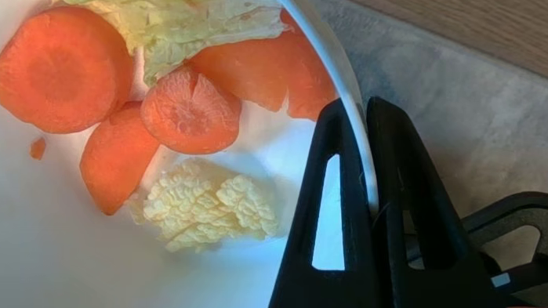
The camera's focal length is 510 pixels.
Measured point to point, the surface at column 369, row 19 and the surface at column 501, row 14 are 0.171 m apart.
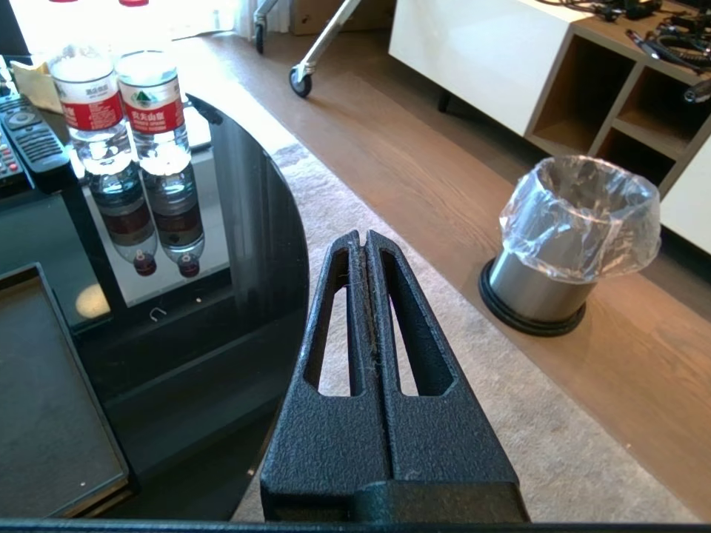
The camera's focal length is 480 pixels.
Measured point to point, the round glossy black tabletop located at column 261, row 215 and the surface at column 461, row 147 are 1.097 m apart.
